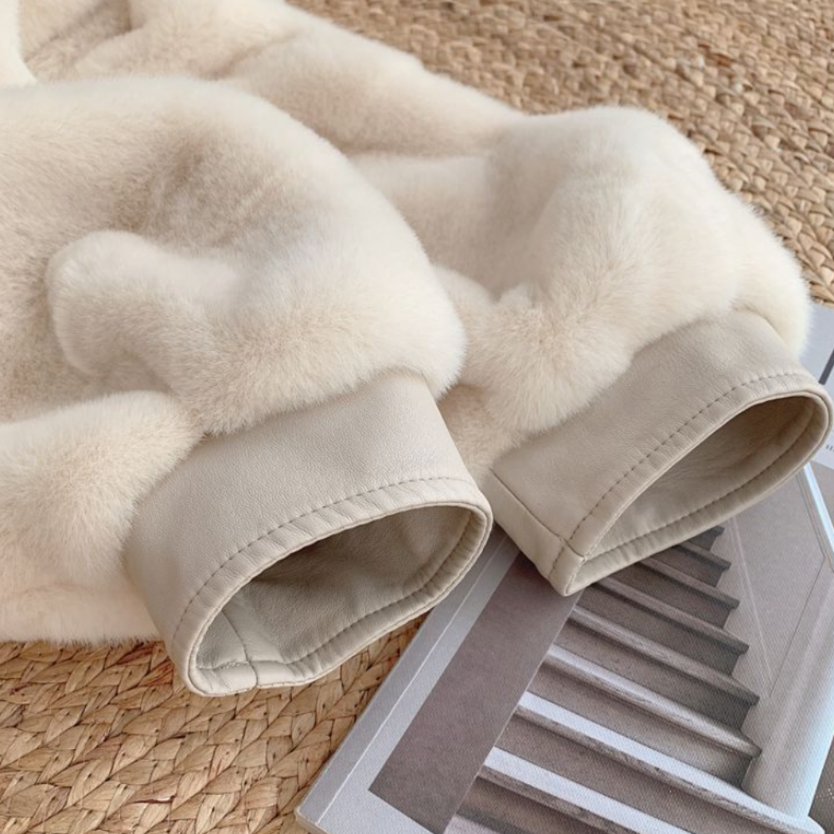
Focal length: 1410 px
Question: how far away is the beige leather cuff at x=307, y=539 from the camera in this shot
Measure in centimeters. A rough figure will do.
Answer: 47 cm.

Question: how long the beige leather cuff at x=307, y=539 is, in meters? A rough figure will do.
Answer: 0.12 m.

